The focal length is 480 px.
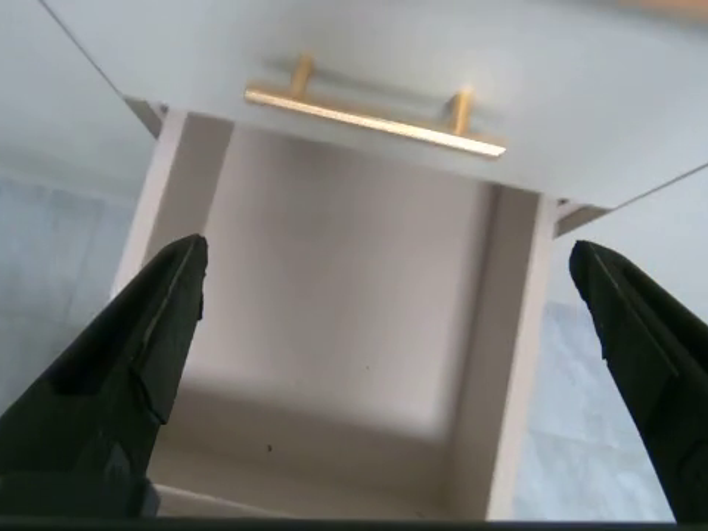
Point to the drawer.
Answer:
(512, 339)

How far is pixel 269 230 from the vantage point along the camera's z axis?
0.548m

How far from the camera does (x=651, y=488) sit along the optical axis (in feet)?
2.883

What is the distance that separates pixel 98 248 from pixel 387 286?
0.603 metres

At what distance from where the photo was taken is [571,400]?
34.93 inches

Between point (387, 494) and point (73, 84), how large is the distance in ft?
1.586

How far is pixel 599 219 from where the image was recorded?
0.399 meters

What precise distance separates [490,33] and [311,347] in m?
0.404

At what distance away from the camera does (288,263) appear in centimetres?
54.7

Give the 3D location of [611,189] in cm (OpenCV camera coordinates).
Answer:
(18.2, -5.4, 34.0)

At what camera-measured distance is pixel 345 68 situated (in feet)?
0.810

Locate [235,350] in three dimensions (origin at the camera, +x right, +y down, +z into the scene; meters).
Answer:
(-0.132, 0.094, 0.540)

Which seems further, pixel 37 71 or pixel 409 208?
pixel 409 208

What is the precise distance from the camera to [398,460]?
0.533 m

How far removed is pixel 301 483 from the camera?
52.1cm

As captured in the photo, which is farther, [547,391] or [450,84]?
[547,391]

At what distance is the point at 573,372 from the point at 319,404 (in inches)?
22.42

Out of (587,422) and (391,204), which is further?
(587,422)
